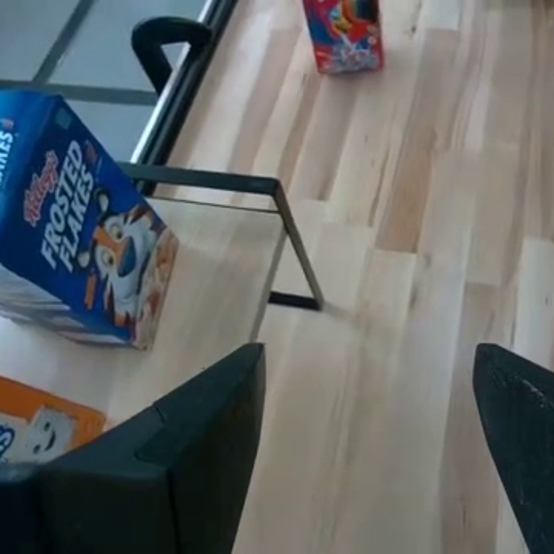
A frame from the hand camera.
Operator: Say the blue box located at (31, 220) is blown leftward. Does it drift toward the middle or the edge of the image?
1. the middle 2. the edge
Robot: 2
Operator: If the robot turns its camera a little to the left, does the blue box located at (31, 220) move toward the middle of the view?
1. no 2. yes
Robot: 2
